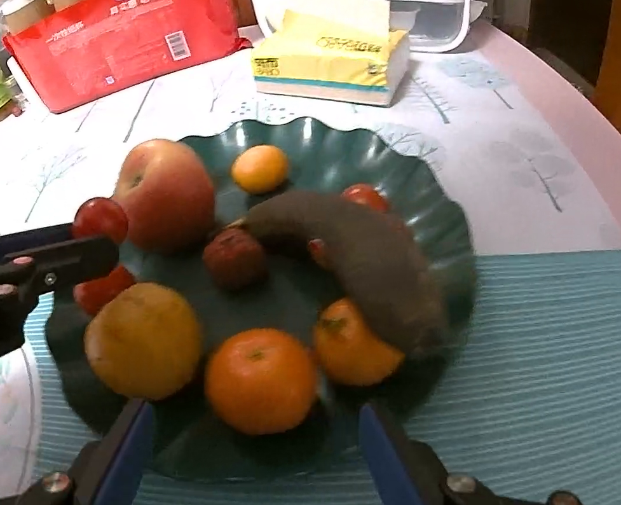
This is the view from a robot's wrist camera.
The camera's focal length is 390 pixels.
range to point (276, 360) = 142 millimetres
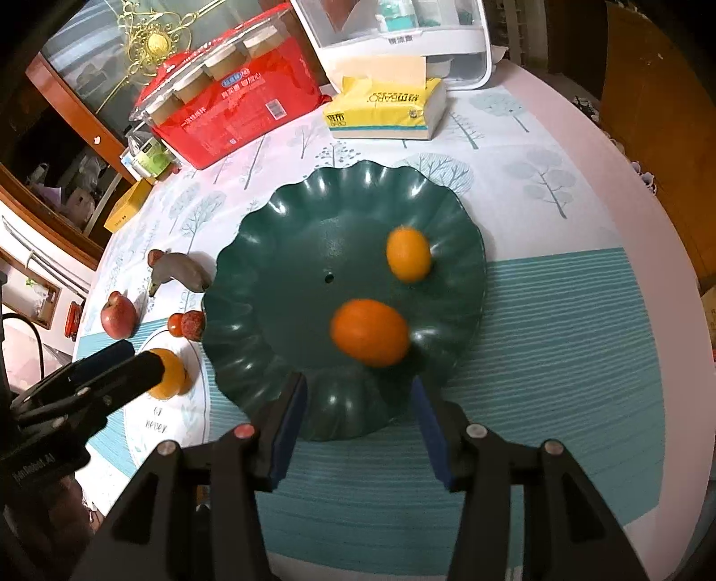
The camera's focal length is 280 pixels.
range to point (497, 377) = 158 millimetres
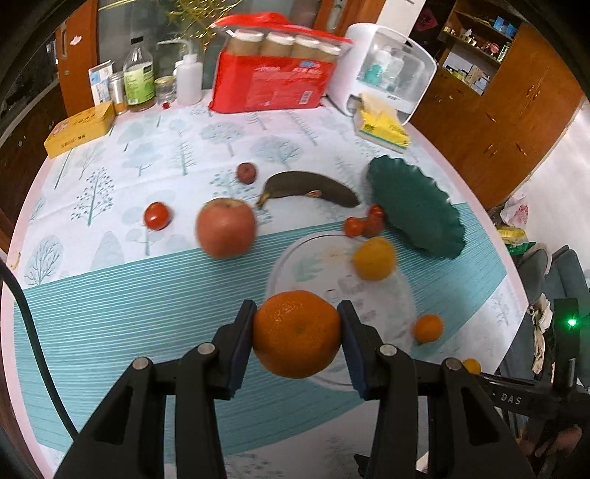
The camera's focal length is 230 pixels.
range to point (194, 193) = 286 millimetres
